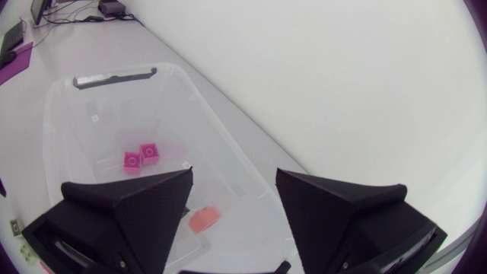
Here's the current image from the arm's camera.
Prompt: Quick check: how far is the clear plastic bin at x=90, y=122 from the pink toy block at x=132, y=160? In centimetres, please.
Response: 14.7

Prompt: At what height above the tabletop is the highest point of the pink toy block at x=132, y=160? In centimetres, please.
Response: 2.7

